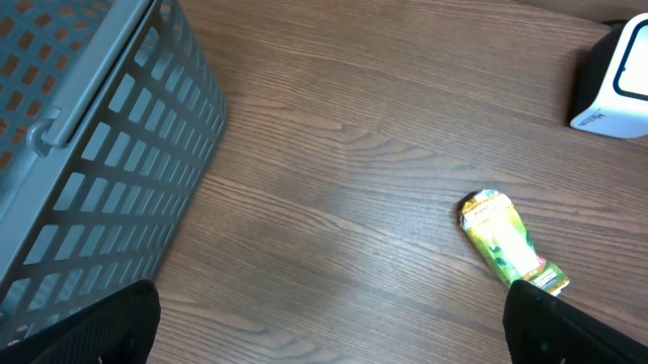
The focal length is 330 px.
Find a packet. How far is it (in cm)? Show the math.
Position in the image: (491, 223)
Edge pixels: (488, 264), (527, 235)
Span in the image = √((527 - 488)² + (264 - 235)²) = 49 px
Real span ≈ 5.6 cm
Distance = focal length × real span / span in the image = 330 × 5.6 / 49 = 37.7 cm
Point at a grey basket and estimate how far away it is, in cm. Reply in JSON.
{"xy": [104, 102], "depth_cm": 19.8}
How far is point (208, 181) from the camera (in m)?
0.450
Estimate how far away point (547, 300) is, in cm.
7.4
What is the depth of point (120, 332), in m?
0.079
